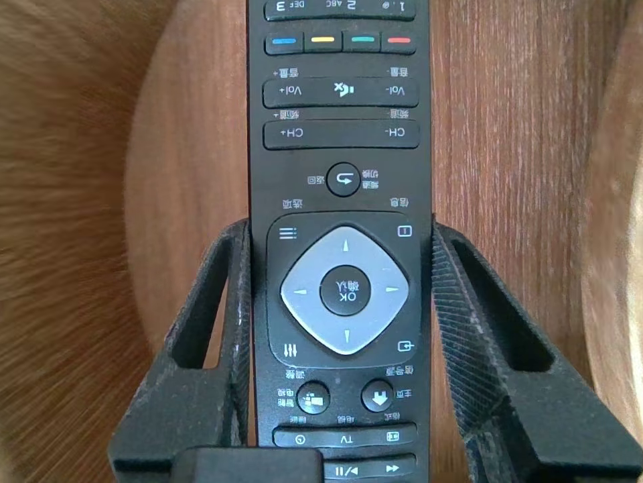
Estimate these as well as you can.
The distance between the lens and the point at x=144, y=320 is 21.4cm.
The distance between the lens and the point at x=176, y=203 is 20.9cm.
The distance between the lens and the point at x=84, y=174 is 17.4cm.
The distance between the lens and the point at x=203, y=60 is 20.3cm.
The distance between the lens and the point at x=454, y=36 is 20.7cm.
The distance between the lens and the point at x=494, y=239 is 21.6cm.
